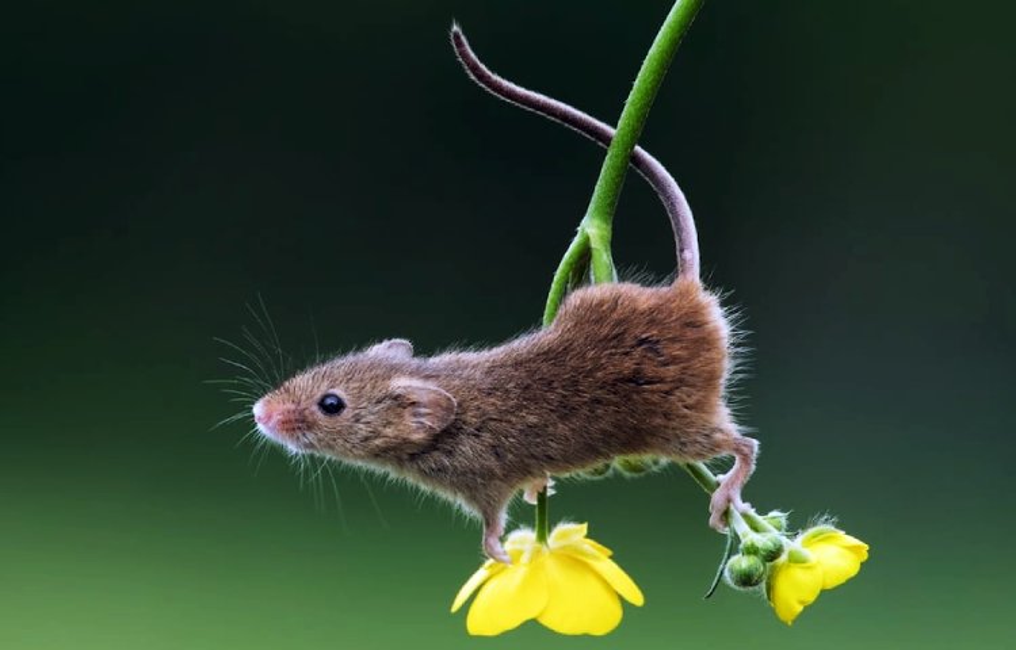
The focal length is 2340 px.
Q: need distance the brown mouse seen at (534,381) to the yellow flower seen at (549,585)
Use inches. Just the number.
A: 1.0
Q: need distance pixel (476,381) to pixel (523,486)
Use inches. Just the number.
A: 0.6
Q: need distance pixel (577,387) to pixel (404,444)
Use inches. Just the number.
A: 0.9
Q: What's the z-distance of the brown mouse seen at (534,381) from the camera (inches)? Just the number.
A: 11.0
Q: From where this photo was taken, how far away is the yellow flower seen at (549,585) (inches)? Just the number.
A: 10.9
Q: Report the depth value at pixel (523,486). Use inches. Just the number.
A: 11.1
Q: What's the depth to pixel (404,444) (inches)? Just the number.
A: 11.2
